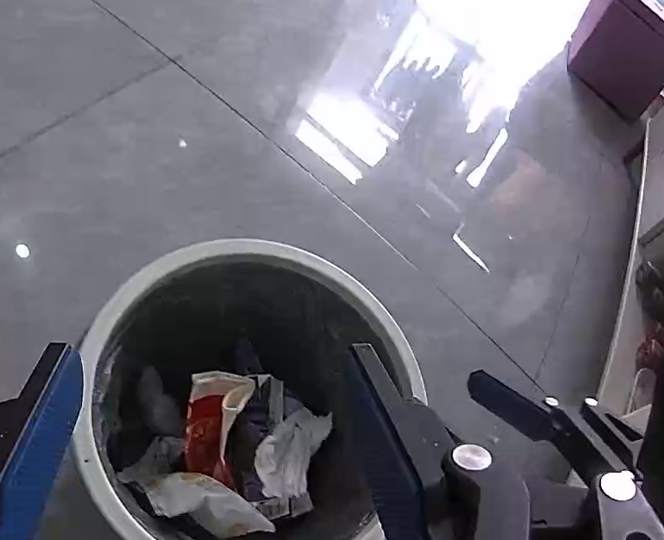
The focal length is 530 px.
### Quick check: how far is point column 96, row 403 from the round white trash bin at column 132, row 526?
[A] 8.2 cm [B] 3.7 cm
[A] 8.2 cm

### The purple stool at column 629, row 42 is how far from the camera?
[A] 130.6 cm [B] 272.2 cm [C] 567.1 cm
[A] 130.6 cm

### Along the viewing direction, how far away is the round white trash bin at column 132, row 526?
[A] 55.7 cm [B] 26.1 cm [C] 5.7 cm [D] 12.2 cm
[B] 26.1 cm

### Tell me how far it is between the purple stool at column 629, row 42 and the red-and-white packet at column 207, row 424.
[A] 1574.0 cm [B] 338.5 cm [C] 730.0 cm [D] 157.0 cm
[D] 157.0 cm

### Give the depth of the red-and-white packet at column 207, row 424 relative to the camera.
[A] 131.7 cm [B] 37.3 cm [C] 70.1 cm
[B] 37.3 cm

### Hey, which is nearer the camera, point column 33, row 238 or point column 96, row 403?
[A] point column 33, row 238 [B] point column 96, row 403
[B] point column 96, row 403

